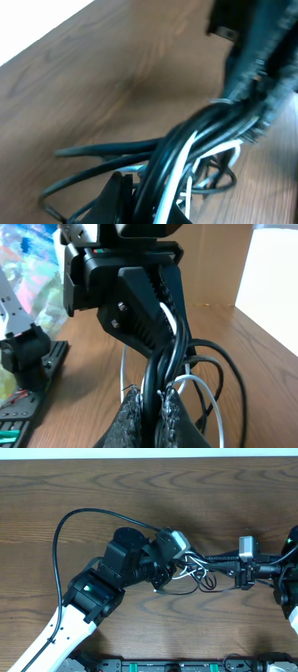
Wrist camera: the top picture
> Which has the lower depth value, pixel (x=111, y=38) or pixel (x=8, y=27)?
(A) pixel (x=111, y=38)
(B) pixel (x=8, y=27)
B
> Which has the lower depth value, pixel (x=171, y=153) or pixel (x=10, y=71)?
(A) pixel (x=10, y=71)
(B) pixel (x=171, y=153)
B
> Which has the lower depth value, pixel (x=189, y=92) or pixel (x=274, y=20)?
(A) pixel (x=189, y=92)
(B) pixel (x=274, y=20)
B
> Estimate how far pixel (x=8, y=27) lies from pixel (x=111, y=38) in the physical scene.
(A) 268 mm
(B) 588 mm
A
> Is the gap between the camera and pixel (x=28, y=35) smaller than 800 mm?
(A) No
(B) Yes
B
